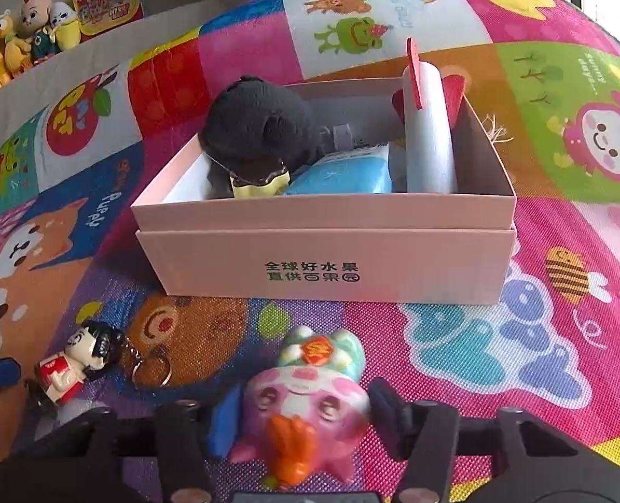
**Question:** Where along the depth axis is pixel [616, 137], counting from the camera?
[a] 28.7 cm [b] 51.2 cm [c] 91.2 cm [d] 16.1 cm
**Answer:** a

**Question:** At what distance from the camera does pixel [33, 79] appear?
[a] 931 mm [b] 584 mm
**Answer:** a

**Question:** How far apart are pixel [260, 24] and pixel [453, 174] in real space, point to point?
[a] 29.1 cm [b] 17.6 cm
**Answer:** a

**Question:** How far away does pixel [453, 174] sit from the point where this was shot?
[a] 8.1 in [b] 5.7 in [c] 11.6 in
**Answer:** a

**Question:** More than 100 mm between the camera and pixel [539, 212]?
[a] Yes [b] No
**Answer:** a

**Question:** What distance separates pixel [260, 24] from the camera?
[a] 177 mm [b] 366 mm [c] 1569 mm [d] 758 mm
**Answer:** b

